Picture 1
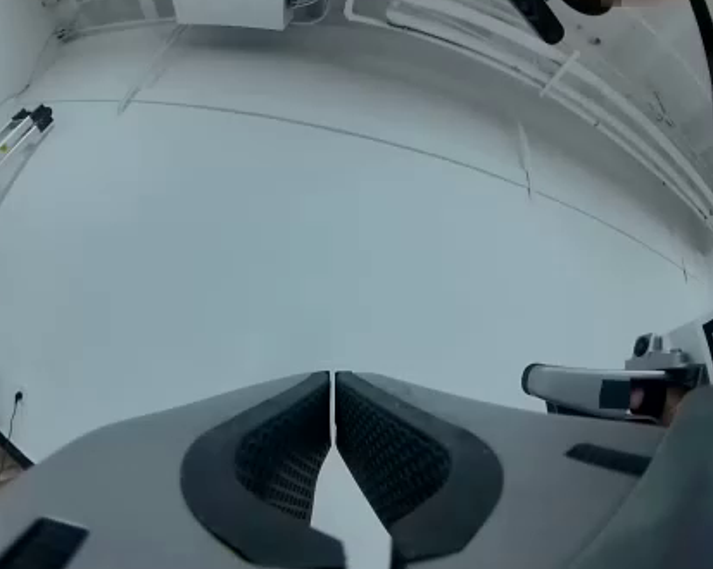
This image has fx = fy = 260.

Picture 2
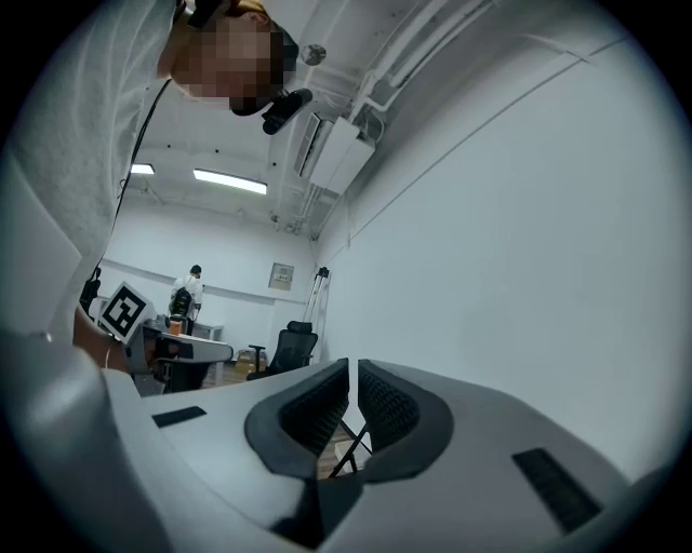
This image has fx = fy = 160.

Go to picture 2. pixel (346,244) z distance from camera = 2246 mm
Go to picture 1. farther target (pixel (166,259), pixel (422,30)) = Pixel (422,30)
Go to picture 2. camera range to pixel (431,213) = 967 mm
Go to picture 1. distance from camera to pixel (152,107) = 1112 mm
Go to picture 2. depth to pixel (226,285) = 3001 mm
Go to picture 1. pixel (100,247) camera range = 899 mm
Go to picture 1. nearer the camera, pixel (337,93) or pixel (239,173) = Pixel (239,173)
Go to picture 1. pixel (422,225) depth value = 1220 mm
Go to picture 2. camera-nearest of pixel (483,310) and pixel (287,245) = Pixel (483,310)
